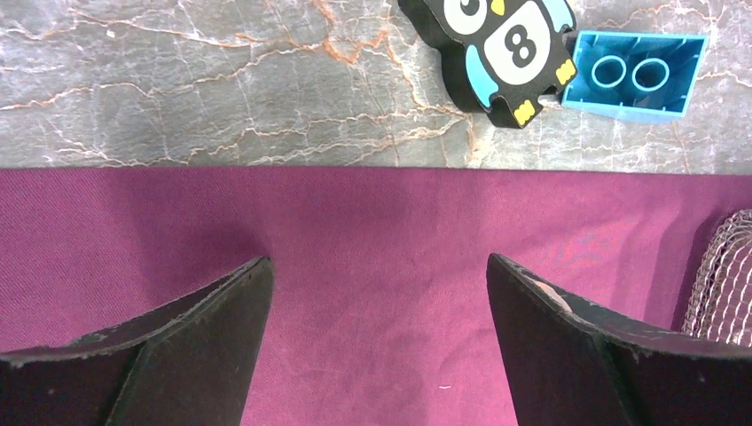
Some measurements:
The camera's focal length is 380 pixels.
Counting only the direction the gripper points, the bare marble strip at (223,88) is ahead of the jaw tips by 4cm.
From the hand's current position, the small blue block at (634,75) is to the right.
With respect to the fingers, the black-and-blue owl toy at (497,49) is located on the right.
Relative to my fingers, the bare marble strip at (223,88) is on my left.
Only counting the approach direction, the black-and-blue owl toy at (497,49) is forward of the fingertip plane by 6cm.
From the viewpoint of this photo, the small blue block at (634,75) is 16cm away.
